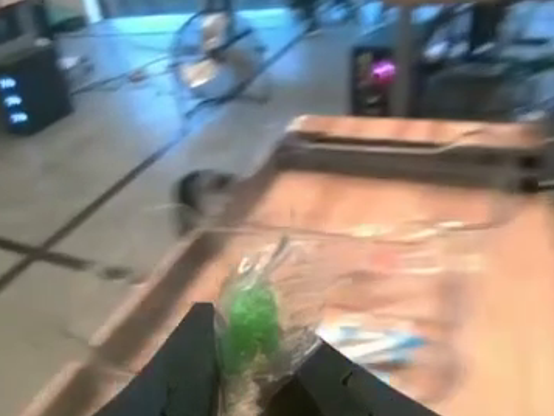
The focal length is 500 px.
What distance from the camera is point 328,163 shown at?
0.694 meters

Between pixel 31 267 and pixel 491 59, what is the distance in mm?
2399

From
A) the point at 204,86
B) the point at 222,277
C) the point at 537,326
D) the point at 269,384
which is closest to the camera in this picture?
the point at 269,384

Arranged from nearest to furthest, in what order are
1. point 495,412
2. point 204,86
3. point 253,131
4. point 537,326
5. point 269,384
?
1. point 269,384
2. point 495,412
3. point 537,326
4. point 253,131
5. point 204,86

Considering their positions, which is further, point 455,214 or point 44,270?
point 44,270

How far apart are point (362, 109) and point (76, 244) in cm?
145.1

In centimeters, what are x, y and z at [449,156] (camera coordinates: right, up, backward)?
(20.7, 6.3, -66.3)

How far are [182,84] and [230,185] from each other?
281.8 centimetres

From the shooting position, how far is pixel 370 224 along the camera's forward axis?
57.6 cm

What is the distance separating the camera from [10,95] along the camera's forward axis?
3309 mm

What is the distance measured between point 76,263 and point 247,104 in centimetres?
176.1

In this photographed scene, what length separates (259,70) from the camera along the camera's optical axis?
3.534 metres

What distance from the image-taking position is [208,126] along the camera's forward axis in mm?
3160

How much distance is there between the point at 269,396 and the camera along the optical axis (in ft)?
0.272

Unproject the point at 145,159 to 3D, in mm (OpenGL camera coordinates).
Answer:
(-776, 287, -2887)

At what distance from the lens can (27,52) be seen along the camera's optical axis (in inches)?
136.08

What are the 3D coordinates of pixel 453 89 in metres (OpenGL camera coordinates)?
(0.760, 0.517, -2.390)

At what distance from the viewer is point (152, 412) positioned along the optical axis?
0.058 m

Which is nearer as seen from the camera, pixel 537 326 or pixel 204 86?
pixel 537 326

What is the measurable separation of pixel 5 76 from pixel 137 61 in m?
1.252

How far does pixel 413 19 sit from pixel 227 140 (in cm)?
135.7

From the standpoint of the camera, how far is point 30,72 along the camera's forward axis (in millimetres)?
3366

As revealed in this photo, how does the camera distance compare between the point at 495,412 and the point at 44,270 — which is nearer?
the point at 495,412
